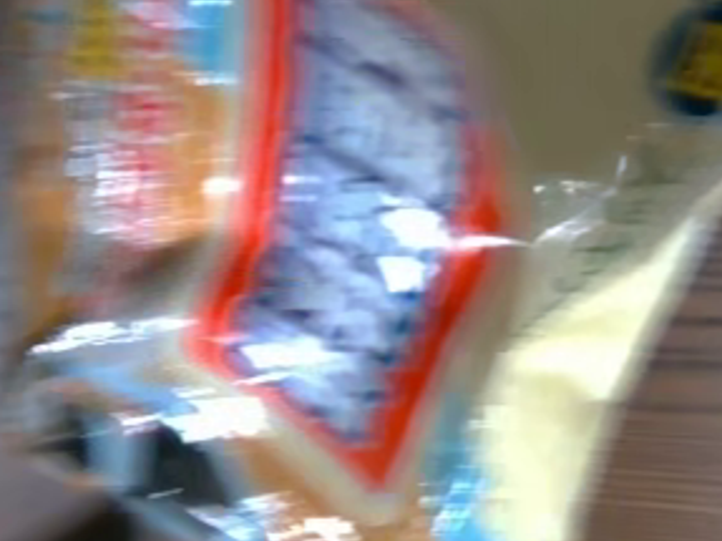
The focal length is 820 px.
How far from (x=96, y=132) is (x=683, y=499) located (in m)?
0.135

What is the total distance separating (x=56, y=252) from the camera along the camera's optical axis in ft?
0.590

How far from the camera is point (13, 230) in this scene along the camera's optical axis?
0.600ft

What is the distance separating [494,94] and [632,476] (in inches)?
3.37

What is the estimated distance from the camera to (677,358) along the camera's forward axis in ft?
0.468

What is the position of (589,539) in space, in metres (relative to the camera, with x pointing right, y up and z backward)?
(0.051, -0.059, -0.177)

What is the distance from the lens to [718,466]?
0.504ft

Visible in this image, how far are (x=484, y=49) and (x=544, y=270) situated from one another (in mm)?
39

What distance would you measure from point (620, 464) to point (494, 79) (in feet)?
0.276

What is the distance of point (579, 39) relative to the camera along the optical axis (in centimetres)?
11.7

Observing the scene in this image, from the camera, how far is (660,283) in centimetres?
13.5

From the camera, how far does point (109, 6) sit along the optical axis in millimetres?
142

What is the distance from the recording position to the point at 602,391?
15.2 cm

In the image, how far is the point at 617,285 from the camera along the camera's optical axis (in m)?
0.138

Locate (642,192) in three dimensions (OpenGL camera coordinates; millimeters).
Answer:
(46, 13, -127)

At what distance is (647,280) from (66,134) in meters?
0.111

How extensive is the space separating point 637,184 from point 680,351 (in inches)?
1.36

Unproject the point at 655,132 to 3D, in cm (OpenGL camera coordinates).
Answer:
(4.6, 2.1, -12.1)
